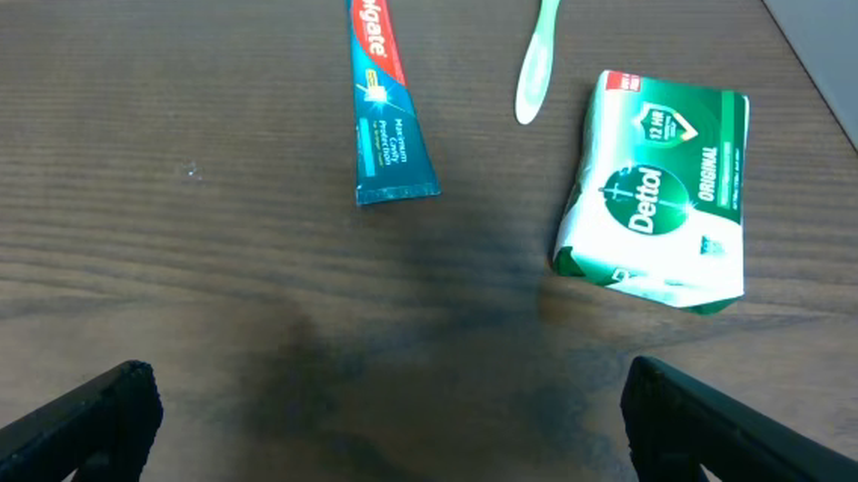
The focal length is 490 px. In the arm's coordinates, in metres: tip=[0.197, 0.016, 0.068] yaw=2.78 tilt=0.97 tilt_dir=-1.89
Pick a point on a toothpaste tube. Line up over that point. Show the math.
Toothpaste tube: pixel (396, 173)
Where the gripper would land: (390, 427)
Error right in the image: about 0.003 m
Error up in the image: about 0.096 m
Image right, in the arm's axes = (cos(yaw), sin(yaw)) = (cos(2.78), sin(2.78)) = (-0.935, 0.354)
Image up, in the arm's axes = (-sin(yaw), cos(yaw)) = (-0.354, -0.935)
Move = error right * image right + error up * image up = 0.003 * (-0.935, 0.354) + 0.096 * (-0.354, -0.935) = (-0.037, -0.089) m
Goal = tip + move = (0.197, 0.016) + (-0.037, -0.089) = (0.160, -0.073) m
Distance to move = sqrt((-0.037)^2 + (-0.089)^2) = 0.096 m
Lined up to begin with (within 0.02 m)? 0.096 >= 0.02, so no
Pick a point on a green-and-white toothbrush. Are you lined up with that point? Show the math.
Green-and-white toothbrush: pixel (537, 65)
Where the gripper would land: (390, 427)
Error right in the image: about 0.070 m
Error up in the image: about 0.155 m
Image right, in the arm's axes = (cos(yaw), sin(yaw)) = (cos(2.78), sin(2.78)) = (-0.935, 0.354)
Image up, in the arm's axes = (-sin(yaw), cos(yaw)) = (-0.354, -0.935)
Move = error right * image right + error up * image up = 0.070 * (-0.935, 0.354) + 0.155 * (-0.354, -0.935) = (-0.120, -0.120) m
Goal = tip + move = (0.197, 0.016) + (-0.120, -0.120) = (0.077, -0.104) m
Distance to move = sqrt((-0.120)^2 + (-0.120)^2) = 0.170 m
Lined up (within 0.02 m)? 0.170 >= 0.02, so no
